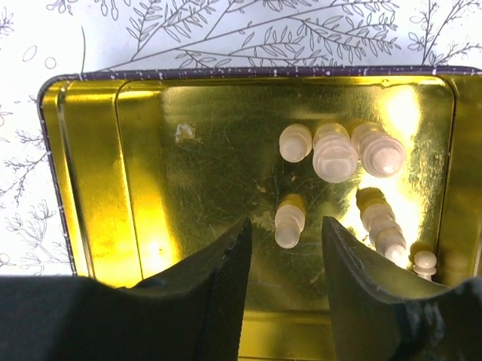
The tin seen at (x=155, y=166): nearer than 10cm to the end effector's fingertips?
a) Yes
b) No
a)
